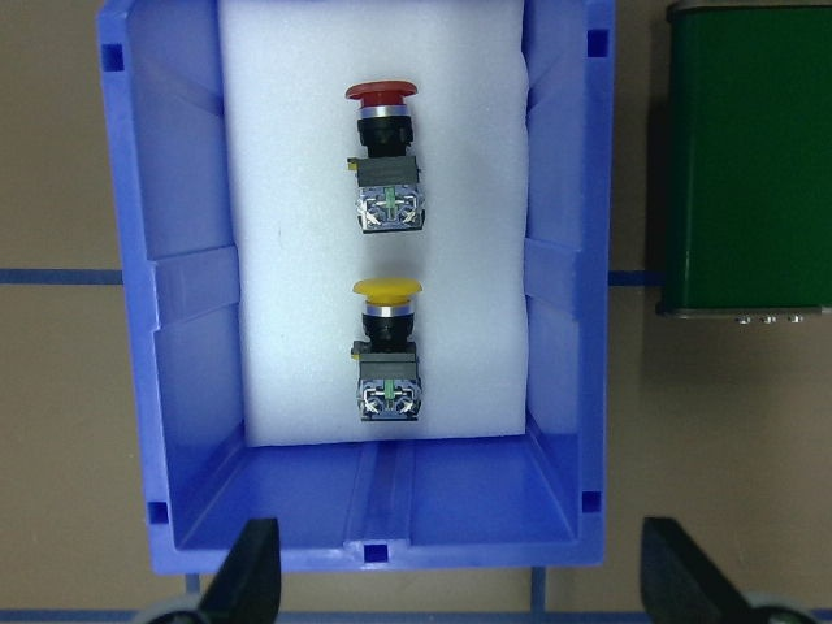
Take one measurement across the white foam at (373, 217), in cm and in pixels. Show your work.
True span ≈ 16.9 cm
Opposite edges: (234, 223), (523, 211)
Span in pixels = √((523 - 234)² + (223 - 211)²) = 289 px
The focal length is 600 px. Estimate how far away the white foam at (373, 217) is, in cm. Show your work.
Distance from the camera = focal length × true span / span in pixels = 600 × 16.9 / 289 = 35.1 cm
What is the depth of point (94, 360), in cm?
39.2
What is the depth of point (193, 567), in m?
0.274
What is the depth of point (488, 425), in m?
0.369
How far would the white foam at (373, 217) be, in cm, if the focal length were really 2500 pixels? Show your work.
Distance from the camera = focal length × true span / span in pixels = 2500 × 16.9 / 289 = 146.2 cm
